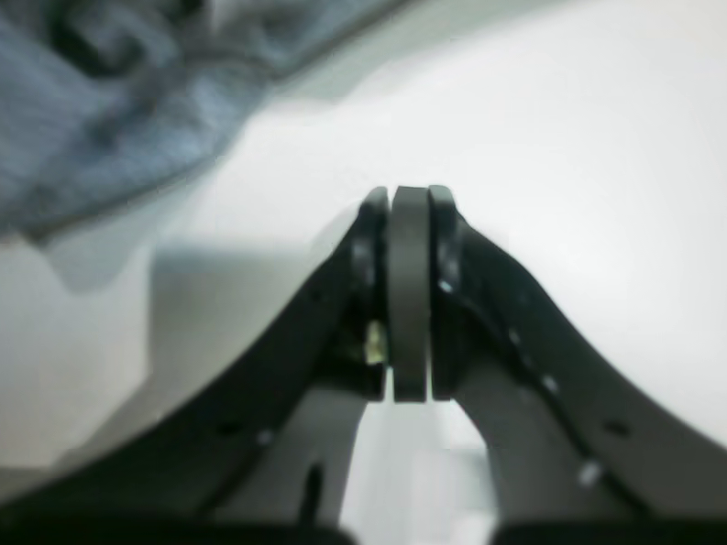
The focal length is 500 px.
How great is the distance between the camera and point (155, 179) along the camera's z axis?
0.495ft

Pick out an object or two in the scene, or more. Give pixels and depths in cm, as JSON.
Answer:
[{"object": "T-shirt", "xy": [73, 59], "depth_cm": 13.8}]

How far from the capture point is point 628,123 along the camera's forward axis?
0.422 ft

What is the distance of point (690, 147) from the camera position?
0.407 feet

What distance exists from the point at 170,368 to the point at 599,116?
0.14m

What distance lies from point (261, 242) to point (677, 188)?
0.386 ft

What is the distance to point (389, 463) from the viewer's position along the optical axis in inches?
5.45

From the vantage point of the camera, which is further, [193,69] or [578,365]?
[193,69]

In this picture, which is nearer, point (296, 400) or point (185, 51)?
point (296, 400)

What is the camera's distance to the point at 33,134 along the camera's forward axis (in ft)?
0.44

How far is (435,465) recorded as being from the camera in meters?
0.14

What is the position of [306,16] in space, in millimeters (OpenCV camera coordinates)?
(-15, -70, 138)

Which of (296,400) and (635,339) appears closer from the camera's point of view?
(296,400)

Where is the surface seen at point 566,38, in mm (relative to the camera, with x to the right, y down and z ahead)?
(58, -67, 134)

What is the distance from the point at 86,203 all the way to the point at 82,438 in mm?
66

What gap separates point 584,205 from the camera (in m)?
0.13

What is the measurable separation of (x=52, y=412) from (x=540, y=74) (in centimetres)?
16.9

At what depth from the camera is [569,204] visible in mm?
132
